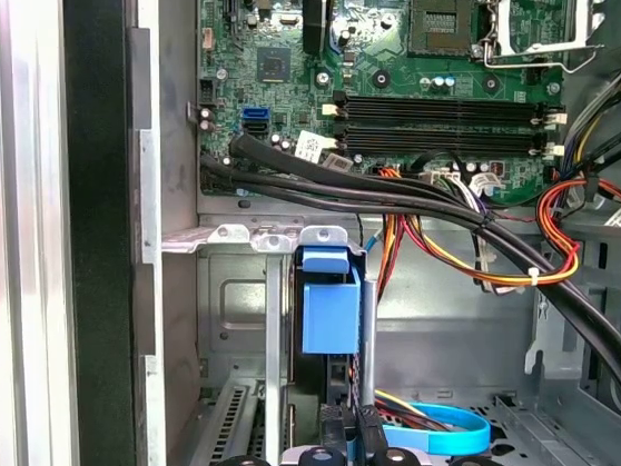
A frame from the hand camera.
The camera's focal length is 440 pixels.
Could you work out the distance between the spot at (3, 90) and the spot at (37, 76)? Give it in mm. roughly 25 millimetres
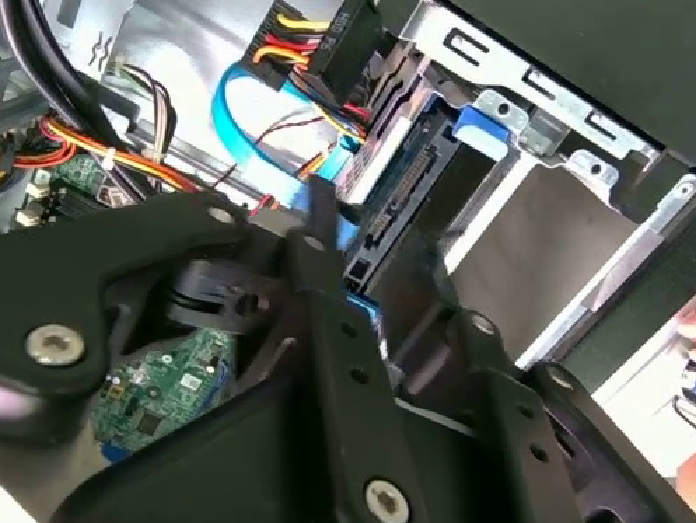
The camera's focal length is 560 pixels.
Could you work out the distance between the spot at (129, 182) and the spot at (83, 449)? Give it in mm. roughly 210 millimetres
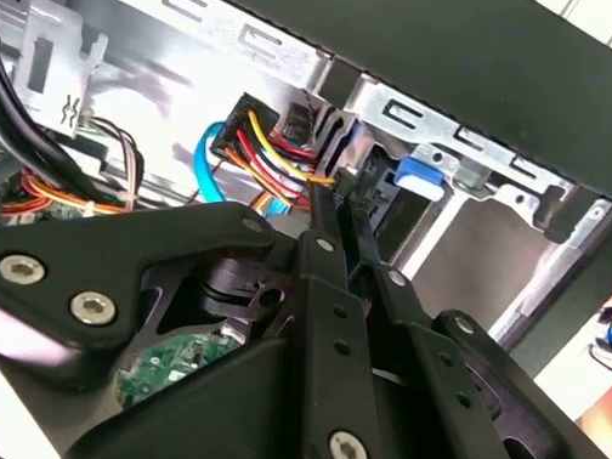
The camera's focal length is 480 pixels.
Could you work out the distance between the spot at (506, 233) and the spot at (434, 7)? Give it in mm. roughly 135 millimetres
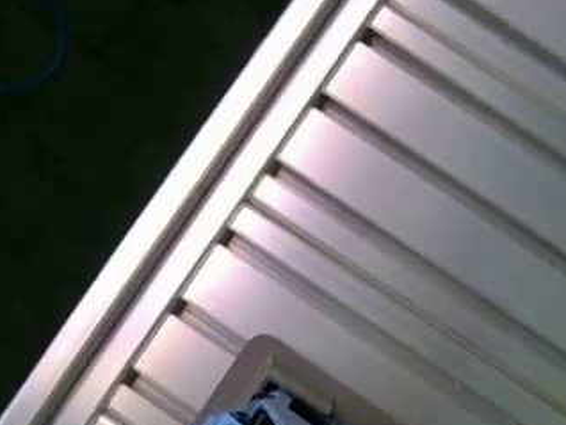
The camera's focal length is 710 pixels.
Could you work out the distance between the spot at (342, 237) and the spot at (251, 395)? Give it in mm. roughly 85 millimetres
